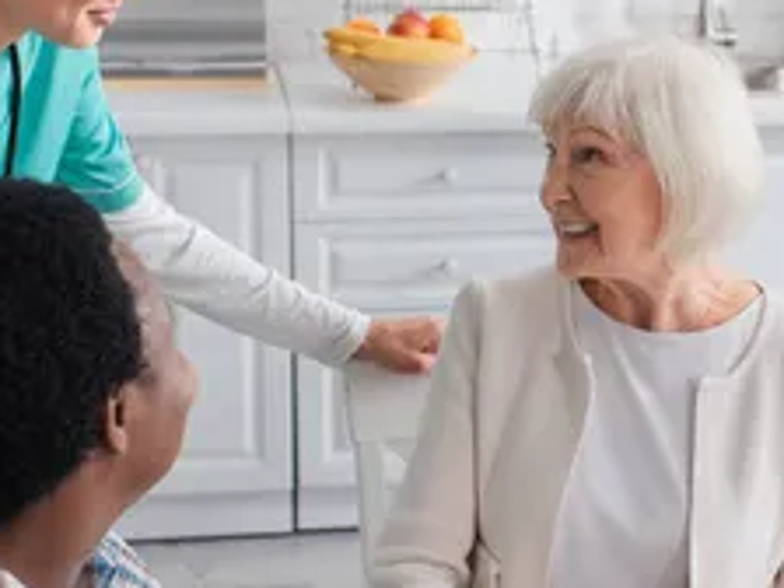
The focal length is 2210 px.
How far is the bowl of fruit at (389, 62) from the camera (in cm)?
396.1
